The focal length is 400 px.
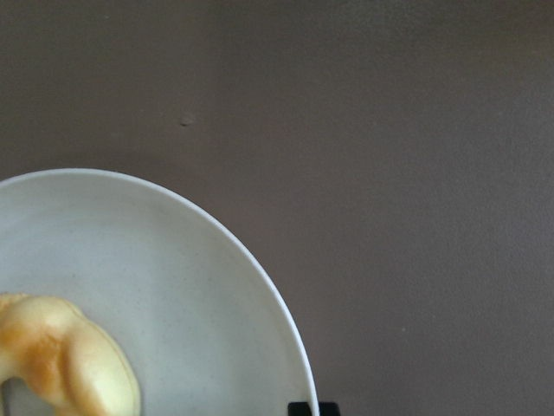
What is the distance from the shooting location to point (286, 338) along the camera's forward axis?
151mm

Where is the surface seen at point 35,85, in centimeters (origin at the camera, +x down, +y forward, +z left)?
(-5.6, 18.5, 11.2)

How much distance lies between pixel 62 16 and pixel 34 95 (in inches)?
1.53

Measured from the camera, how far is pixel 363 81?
6.39 inches

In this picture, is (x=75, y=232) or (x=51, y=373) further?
(x=75, y=232)

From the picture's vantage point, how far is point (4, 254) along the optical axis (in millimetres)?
163

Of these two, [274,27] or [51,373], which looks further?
[274,27]

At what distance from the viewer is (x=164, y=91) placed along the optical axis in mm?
175

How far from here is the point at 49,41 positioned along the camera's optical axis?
18.4 cm

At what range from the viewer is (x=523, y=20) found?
15.4 cm

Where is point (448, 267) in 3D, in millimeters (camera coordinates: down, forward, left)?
(24, 156, -67)

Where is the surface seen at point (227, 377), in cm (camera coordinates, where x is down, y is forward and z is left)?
(6.6, 15.4, 2.0)

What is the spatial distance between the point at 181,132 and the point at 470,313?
0.455 feet

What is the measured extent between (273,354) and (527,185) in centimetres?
11.6

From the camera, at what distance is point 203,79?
0.566 feet

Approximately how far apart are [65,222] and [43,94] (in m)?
0.067

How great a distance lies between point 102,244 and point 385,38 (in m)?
0.141

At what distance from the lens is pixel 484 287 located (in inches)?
6.06

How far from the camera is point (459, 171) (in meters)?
0.156

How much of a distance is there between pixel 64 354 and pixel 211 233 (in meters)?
0.067
